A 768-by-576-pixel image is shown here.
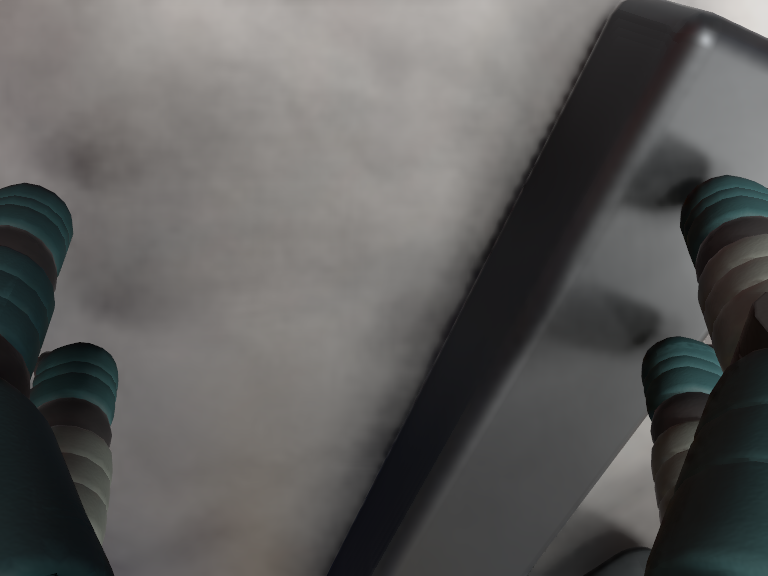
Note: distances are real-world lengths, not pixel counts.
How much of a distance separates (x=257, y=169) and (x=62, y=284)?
5.7 centimetres

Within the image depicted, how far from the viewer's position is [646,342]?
0.473ft

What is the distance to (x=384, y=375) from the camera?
0.18m

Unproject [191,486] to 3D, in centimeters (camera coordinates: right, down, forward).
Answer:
(-6.1, 6.3, 19.6)

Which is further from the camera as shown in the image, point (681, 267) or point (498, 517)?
point (498, 517)

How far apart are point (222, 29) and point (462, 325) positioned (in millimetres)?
92

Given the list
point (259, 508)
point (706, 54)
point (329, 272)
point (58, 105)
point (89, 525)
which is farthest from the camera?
point (259, 508)

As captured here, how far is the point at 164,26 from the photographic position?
12.5cm

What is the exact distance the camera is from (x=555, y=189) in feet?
0.45

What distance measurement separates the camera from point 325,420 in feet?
0.62

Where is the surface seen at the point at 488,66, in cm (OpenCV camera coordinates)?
(2.4, -5.0, 13.8)

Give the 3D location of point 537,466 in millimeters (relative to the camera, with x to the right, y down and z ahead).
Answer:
(41, 47, 162)

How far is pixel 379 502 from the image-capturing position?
0.19 metres

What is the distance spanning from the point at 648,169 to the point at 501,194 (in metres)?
0.04

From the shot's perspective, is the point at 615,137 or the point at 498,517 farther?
the point at 498,517

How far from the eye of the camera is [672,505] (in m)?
0.06

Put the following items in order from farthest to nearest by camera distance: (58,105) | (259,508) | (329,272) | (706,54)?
(259,508) > (329,272) > (58,105) > (706,54)

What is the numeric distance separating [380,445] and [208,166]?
0.10m

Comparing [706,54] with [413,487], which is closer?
[706,54]

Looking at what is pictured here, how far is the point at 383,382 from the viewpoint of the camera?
7.25 inches

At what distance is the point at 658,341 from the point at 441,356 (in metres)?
0.06

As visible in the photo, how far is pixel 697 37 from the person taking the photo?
4.28 inches

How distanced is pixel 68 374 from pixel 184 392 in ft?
0.17
